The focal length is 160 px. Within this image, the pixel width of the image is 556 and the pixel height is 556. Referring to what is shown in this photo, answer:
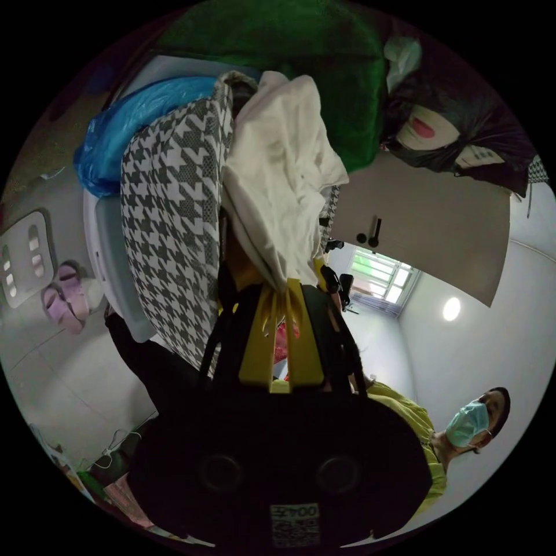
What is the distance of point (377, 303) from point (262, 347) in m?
4.571

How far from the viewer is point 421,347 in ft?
7.369

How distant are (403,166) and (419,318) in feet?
10.793

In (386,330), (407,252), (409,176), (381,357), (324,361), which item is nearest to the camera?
(324,361)

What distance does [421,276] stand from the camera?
9.517ft

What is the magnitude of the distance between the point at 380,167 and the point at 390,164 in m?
0.067

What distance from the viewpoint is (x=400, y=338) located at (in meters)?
2.988

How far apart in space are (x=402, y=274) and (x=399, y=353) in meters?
1.852

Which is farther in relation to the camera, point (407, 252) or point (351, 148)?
point (407, 252)

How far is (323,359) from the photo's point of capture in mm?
67

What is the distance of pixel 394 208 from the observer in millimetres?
777

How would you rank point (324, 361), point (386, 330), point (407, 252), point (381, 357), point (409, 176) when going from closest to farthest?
1. point (324, 361)
2. point (409, 176)
3. point (407, 252)
4. point (381, 357)
5. point (386, 330)

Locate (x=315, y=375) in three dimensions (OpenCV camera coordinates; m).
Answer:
(0.015, 0.039, 0.062)

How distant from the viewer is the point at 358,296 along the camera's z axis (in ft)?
13.228

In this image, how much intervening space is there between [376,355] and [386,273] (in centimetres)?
200.1

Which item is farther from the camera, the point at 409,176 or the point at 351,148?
the point at 409,176

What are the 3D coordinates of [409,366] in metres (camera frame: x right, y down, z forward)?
(2.519, 1.614, 2.326)

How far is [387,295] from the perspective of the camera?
3.657 meters

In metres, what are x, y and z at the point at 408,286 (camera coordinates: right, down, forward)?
(3.145, 0.075, 3.275)

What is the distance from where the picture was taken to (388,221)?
2.701ft

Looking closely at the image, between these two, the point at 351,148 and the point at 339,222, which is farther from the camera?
the point at 339,222

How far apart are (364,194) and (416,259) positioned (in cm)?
52.8

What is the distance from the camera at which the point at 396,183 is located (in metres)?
0.702
